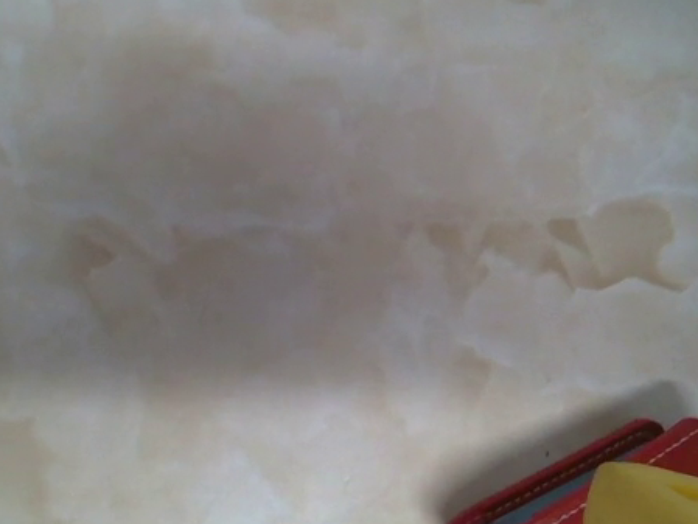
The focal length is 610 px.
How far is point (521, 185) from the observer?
0.182m

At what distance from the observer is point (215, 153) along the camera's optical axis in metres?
0.161

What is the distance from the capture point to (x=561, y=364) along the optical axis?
0.181 meters

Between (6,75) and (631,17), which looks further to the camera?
(631,17)

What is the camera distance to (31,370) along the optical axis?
146mm

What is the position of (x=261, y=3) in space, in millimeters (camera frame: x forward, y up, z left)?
(167, 71, 24)

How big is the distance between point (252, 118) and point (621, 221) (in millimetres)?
111

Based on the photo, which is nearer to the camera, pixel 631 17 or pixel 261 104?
pixel 261 104

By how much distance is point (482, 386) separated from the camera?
17.5 cm

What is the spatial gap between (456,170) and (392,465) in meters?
0.084

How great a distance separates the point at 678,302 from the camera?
0.191 metres

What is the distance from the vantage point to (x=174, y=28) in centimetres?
16.1

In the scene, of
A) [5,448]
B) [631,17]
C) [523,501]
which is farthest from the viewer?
[631,17]

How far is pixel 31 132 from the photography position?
0.150 meters

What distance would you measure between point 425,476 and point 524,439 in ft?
0.100

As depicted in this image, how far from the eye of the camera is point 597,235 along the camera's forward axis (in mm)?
187

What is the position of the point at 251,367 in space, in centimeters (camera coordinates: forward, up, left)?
(16.0, -2.8, 2.6)

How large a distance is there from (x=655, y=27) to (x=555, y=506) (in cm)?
14.3

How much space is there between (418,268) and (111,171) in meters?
0.087

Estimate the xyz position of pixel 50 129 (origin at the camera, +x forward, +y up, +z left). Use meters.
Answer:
(0.151, 0.034, 0.077)

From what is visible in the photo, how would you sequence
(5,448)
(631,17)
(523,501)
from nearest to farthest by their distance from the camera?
(5,448), (523,501), (631,17)
